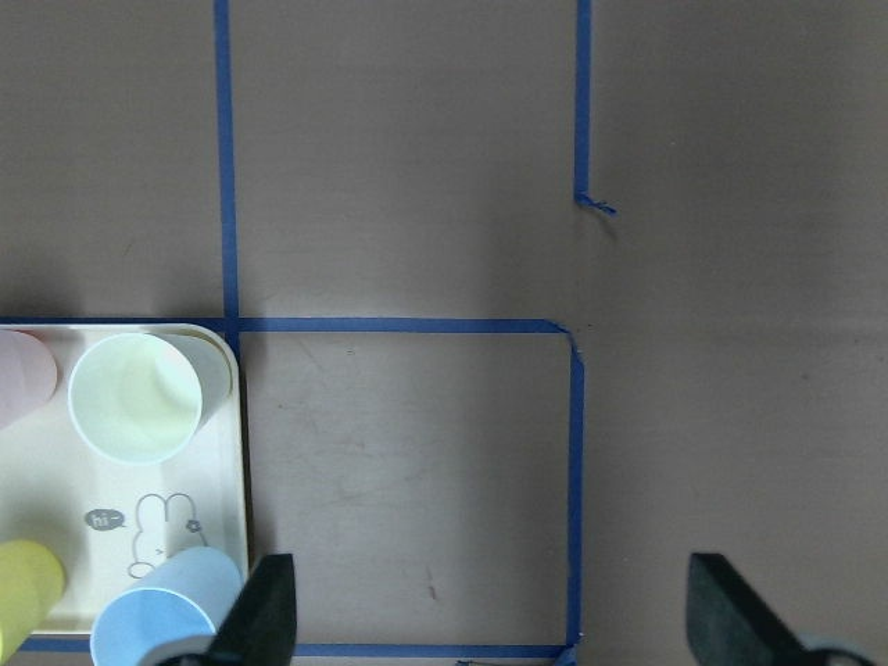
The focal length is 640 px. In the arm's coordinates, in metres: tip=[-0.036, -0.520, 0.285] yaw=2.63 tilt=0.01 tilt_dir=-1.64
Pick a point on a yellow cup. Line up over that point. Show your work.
Yellow cup: at (32, 576)
Spot straight below the gripper: (468, 378)
Error right in the picture ≈ -0.297 m
Error up in the picture ≈ -0.128 m
Picture right, in the arm's axes = (cos(yaw), sin(yaw)) = (cos(2.63), sin(2.63)) = (-0.872, 0.490)
Picture up, in the arm's axes = (-sin(yaw), cos(yaw)) = (-0.490, -0.872)
Move = error right * picture right + error up * picture up = -0.297 * (-0.872, 0.490) + (-0.128) * (-0.490, -0.872) = (0.322, -0.034) m
Goal = tip + move = (-0.036, -0.520) + (0.322, -0.034) = (0.286, -0.554) m
Length of the move = sqrt(0.322^2 + (-0.034)^2) = 0.324 m
Already lined up (within 0.02 m)? 0.324 >= 0.02, so no
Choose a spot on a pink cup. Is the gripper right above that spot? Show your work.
Pink cup: at (29, 373)
Spot straight below the gripper: (468, 378)
Error right in the picture ≈ -0.284 m
Error up in the picture ≈ 0.011 m
Picture right, in the arm's axes = (cos(yaw), sin(yaw)) = (cos(2.63), sin(2.63)) = (-0.872, 0.490)
Picture up, in the arm's axes = (-sin(yaw), cos(yaw)) = (-0.490, -0.872)
Move = error right * picture right + error up * picture up = -0.284 * (-0.872, 0.490) + 0.011 * (-0.490, -0.872) = (0.242, -0.149) m
Goal = tip + move = (-0.036, -0.520) + (0.242, -0.149) = (0.206, -0.669) m
Length of the move = sqrt(0.242^2 + (-0.149)^2) = 0.284 m
Lined up (within 0.02 m)? 0.284 >= 0.02, so no
